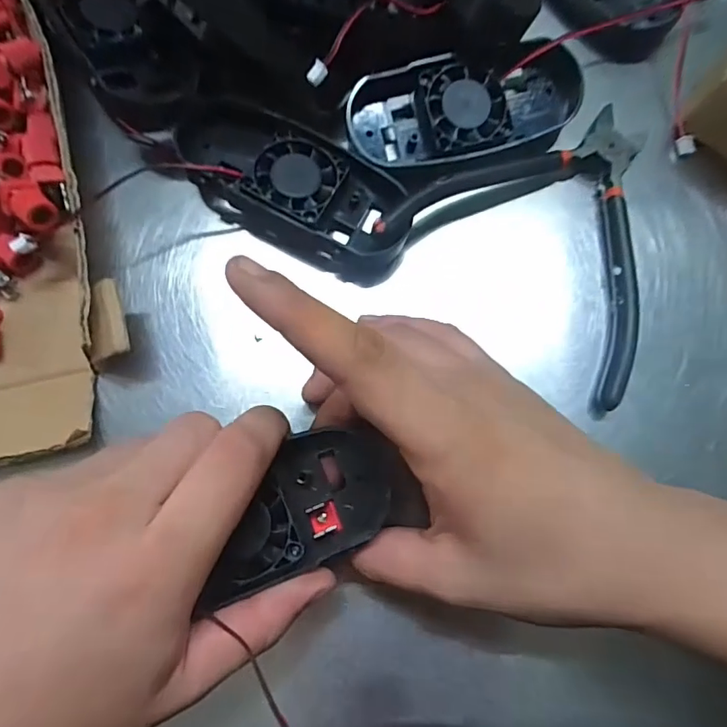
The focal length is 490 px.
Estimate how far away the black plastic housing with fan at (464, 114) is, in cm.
24.4
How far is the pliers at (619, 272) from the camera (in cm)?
23.0
